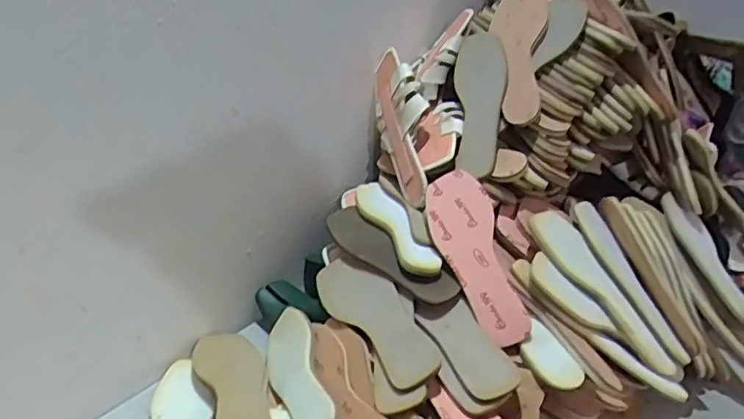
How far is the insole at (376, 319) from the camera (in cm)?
71.0
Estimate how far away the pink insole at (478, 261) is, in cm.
72.8
